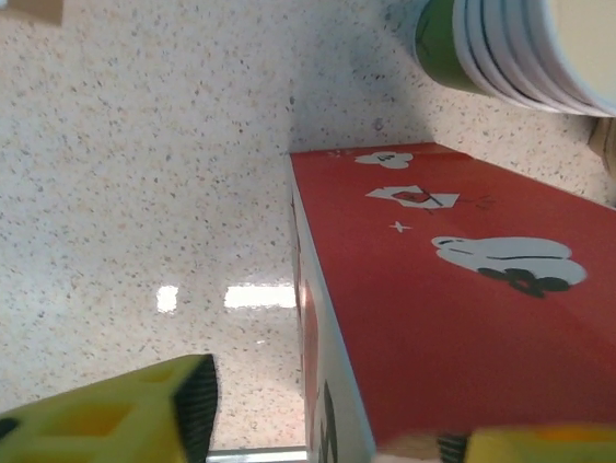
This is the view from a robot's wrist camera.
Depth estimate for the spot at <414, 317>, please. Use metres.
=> 0.090 metres
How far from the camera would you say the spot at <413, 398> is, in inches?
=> 2.7 inches
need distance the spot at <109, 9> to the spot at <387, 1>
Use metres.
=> 0.181 metres
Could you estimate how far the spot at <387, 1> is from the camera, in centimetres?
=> 27.9 centimetres
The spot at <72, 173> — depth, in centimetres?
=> 29.8 centimetres
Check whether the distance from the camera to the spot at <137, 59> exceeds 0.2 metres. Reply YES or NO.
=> YES
